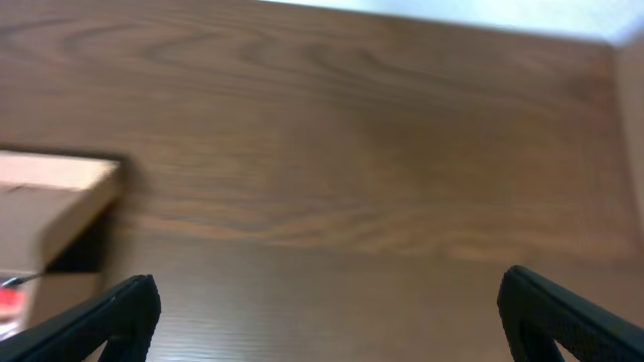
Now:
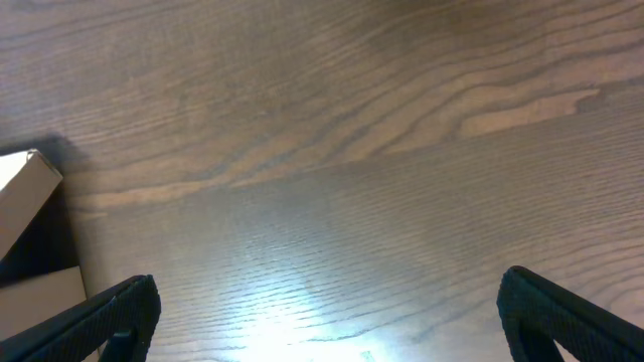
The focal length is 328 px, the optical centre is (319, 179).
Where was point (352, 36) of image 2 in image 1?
[387, 163]
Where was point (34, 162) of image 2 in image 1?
[112, 173]
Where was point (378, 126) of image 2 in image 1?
[391, 231]
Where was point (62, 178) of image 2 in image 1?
[123, 193]
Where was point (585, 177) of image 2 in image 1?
hidden
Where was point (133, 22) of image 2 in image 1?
[230, 97]
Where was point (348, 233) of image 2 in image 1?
[349, 307]
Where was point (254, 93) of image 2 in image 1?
[306, 178]
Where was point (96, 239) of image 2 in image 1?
[127, 253]
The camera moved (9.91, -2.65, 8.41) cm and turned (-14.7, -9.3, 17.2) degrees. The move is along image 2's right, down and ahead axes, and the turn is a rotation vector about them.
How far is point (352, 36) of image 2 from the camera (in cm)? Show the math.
Match in image 1: (387, 163)
Lens distortion: small
With the camera's turn undone = (387, 163) rotated by (14.7, 9.3, -17.2) degrees = (428, 43)
Parallax in x = 428 - 352 = 76 px
Pixels from centre = 428 - 319 = 109 px
Depth = (focal length × move right - pixels from centre × move ahead) / parallax = (328 × 9.91 - 109 × 8.41) / 76 = (3250.48 - 916.69) / 76 = 2333.79 / 76 = 30.7 cm
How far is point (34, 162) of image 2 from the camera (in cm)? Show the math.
Match in image 1: (112, 173)
Lens distortion: small
With the camera's turn undone = (112, 173) rotated by (14.7, 9.3, -17.2) degrees = (172, 143)
Parallax in x = 172 - 34 = 138 px
Pixels from centre = 172 - 319 = -147 px
Depth = (focal length × move right - pixels from centre × move ahead) / parallax = (328 × 9.91 - (-147) × 8.41) / 138 = (3250.48 - (-1236.27)) / 138 = 4486.75 / 138 = 32.5 cm
